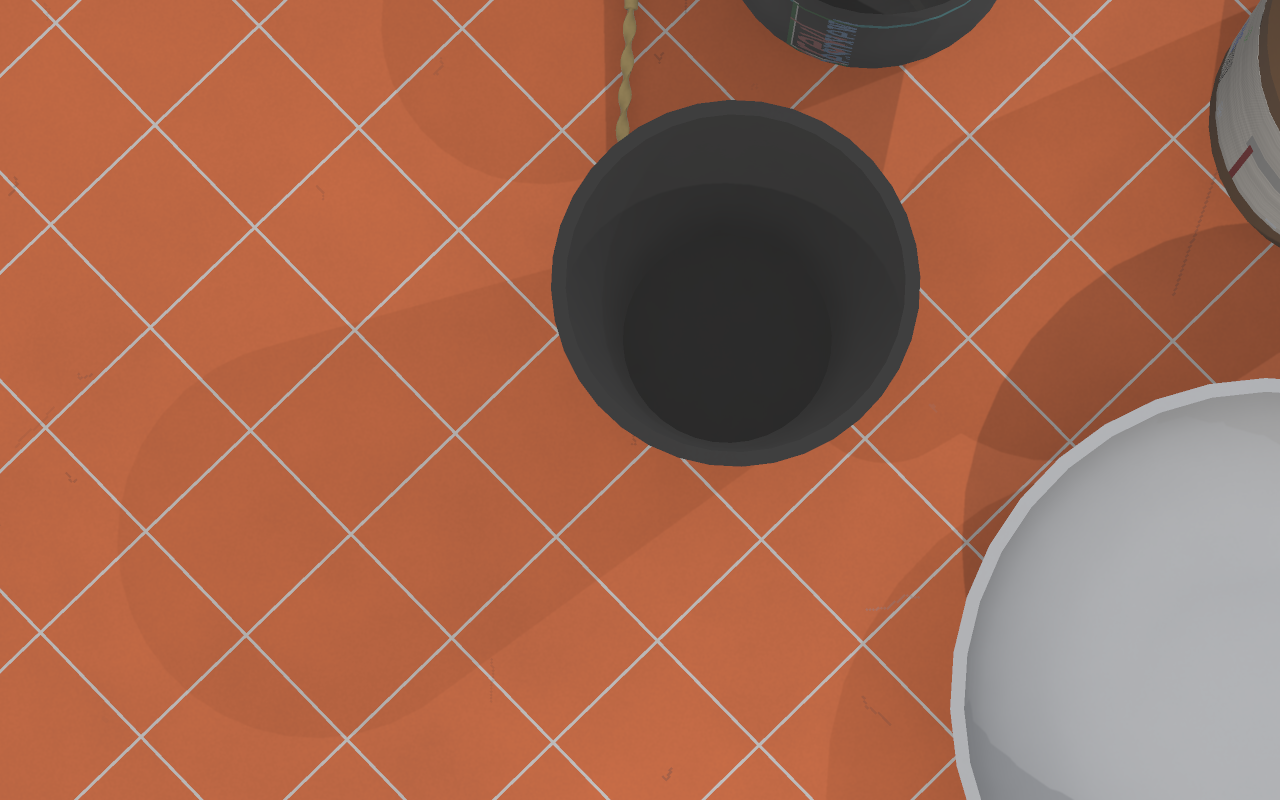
Operator: distance from the point at [1088, 534] to the cup located at [735, 283]? Round it. Use a full sentence.
Robot: The 3D distance between the point at [1088, 534] and the cup located at [735, 283] comes to 0.10 m.
Operator: What depth does the camera see the point at [91, 526] at? Round it. Use a full sentence.
Robot: Relative to the camera, the point at [91, 526] sits at a depth of 1.17 m.
Operator: From where this photo was taken, how far away is the cup located at [735, 283]? Round it. Use a full sentence.
Robot: The depth of the cup located at [735, 283] is 1.18 m.
Operator: How far is the point at [1235, 637] from me, looking through this camera? Round it. Use a full sentence.
Robot: The camera sees the point at [1235, 637] at a depth of 1.17 m.
Operator: In this picture, how far from the camera is the point at [81, 63]? Round it. Use a full sentence.
Robot: The camera sees the point at [81, 63] at a depth of 1.18 m.
Operator: If I drew a straight line from the point at [815, 347] to the point at [81, 63], how long would it be? Round it. Use a full sentence.
Robot: The distance separating the point at [815, 347] and the point at [81, 63] is roughly 0.18 m.
Operator: Depth estimate for the point at [622, 226], please. Round it. Use a full sentence.
Robot: The distance from the camera to the point at [622, 226] is 1.12 m.
